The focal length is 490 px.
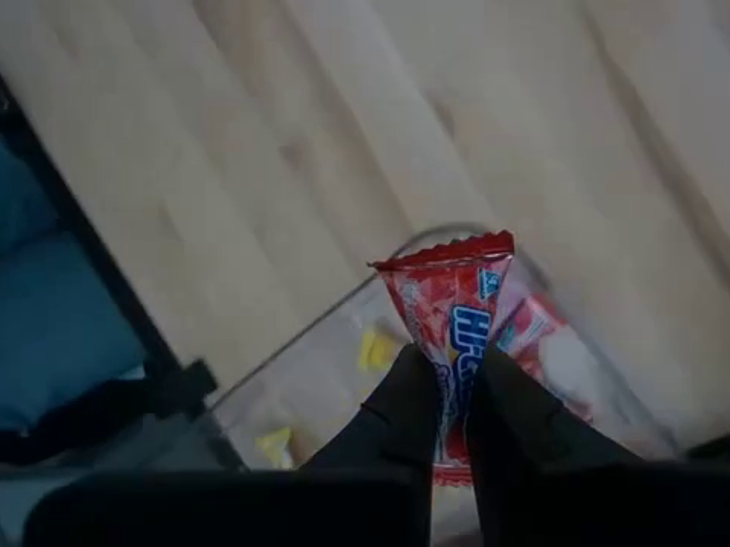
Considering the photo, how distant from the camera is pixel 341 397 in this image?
328 mm

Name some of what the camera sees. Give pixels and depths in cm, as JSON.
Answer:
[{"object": "pink candy", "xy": [450, 316], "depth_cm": 9.1}]

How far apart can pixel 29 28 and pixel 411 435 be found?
1.329 feet

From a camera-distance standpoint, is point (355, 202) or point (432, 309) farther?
point (355, 202)

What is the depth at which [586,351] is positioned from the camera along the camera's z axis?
0.920ft

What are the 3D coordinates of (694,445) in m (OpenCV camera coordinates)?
(0.191, 0.100, 0.275)

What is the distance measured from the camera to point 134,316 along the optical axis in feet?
1.191

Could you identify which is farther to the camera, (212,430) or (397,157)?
(212,430)

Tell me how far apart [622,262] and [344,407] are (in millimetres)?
193

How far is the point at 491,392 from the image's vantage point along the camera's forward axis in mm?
77

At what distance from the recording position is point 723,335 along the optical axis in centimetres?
26.0

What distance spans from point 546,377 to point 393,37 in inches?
8.37

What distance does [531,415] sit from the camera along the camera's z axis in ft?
0.225

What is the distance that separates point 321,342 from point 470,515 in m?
0.149

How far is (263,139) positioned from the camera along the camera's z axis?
0.310 metres

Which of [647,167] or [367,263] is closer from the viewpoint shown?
[647,167]

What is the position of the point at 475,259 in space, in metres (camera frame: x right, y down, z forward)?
(0.021, -0.003, 0.093)

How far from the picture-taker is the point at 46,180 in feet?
1.186
